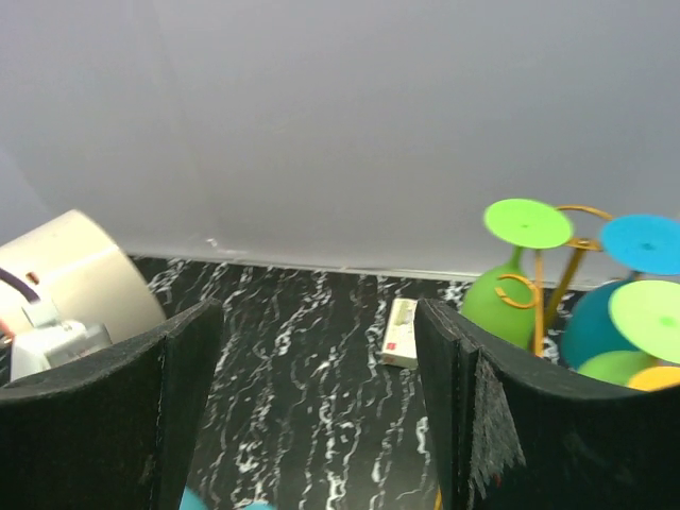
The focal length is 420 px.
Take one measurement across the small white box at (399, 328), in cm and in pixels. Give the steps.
Physical size ≈ 11.6 cm
Edges: (399, 299), (399, 366)
Size in the image = 366 - 299 = 67 px
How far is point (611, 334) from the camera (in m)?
0.390
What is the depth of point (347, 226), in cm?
79.1
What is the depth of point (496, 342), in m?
0.099
